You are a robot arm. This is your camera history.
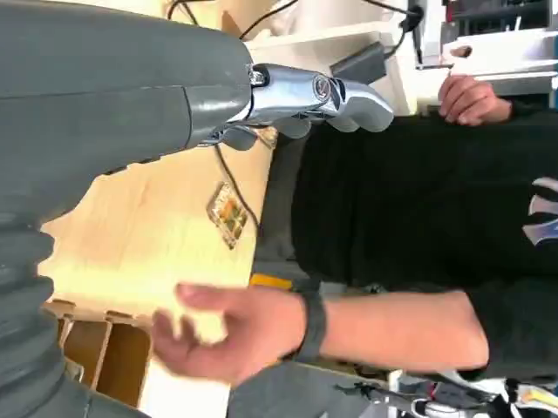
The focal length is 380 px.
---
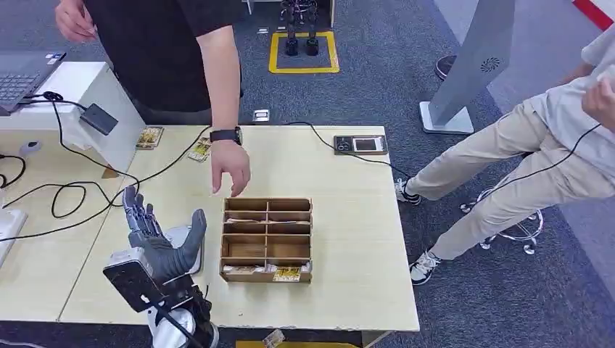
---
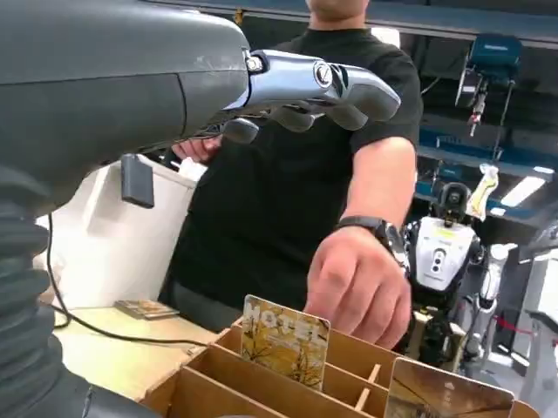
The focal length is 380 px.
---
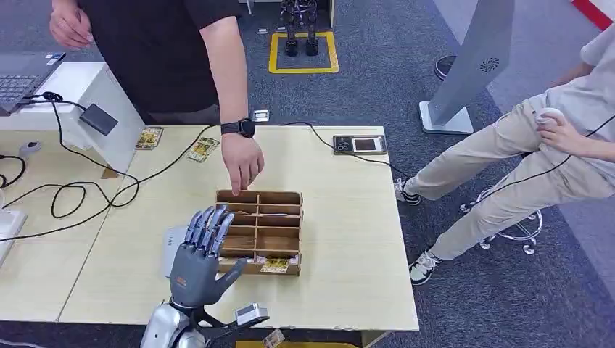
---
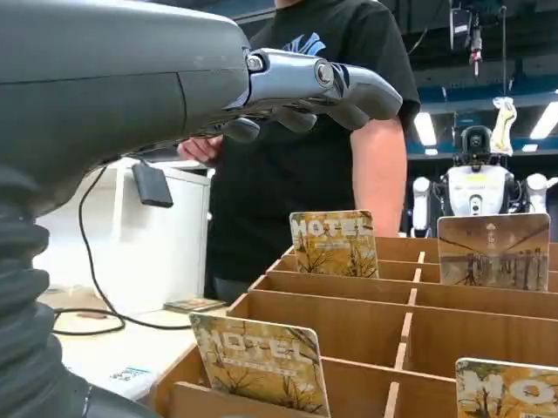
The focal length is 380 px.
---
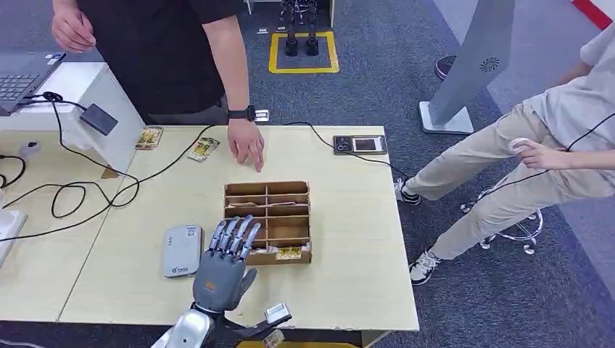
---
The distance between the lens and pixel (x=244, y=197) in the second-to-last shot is twenty-seven inches.
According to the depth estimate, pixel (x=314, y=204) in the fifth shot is twenty-five inches from the camera.
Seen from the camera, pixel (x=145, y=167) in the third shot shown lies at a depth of twenty-one inches.
